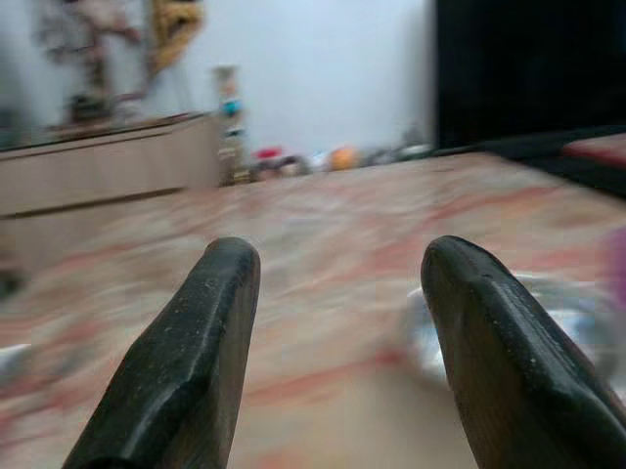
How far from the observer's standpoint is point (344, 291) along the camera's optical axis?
0.442 meters

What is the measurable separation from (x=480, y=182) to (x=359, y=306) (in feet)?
1.698

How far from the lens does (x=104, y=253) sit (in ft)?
2.397

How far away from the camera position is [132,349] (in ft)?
0.199

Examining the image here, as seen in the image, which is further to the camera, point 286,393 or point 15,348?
point 15,348

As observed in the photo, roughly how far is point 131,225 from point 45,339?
0.444 m

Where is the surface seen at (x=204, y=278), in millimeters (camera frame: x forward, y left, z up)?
(75, 21, -8)

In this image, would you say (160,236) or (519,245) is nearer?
(519,245)

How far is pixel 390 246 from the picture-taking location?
536 mm

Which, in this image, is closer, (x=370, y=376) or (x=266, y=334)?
(x=370, y=376)

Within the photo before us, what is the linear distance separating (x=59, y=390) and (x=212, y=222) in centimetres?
46.1

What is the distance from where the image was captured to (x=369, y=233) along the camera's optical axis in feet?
1.945

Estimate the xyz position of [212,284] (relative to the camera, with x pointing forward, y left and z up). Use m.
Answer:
(0.072, 0.019, -0.009)

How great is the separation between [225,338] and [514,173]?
883 mm

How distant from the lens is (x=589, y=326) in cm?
27.4

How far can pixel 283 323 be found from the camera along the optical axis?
0.399m

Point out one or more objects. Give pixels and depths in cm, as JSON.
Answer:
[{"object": "blurred bowl", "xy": [579, 320], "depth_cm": 28.2}]

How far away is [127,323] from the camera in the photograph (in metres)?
0.442
